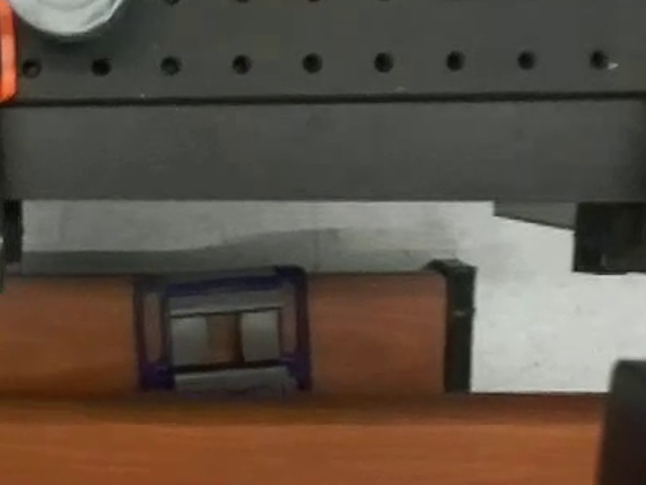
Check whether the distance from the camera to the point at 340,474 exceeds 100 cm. nope
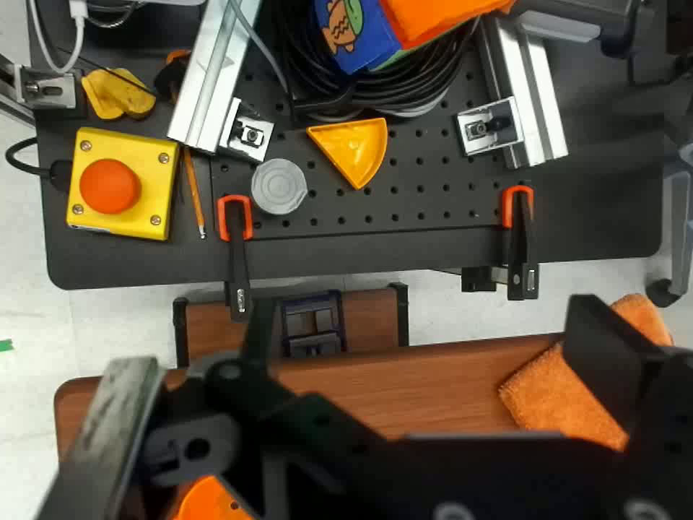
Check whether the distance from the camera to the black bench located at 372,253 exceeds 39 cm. yep
